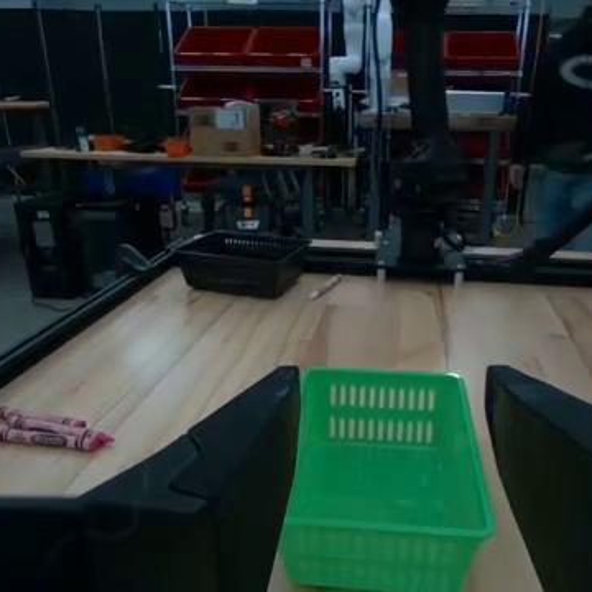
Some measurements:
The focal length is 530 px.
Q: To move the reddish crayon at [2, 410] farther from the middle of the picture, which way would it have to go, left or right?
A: left
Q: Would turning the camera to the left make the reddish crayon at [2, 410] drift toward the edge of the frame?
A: no
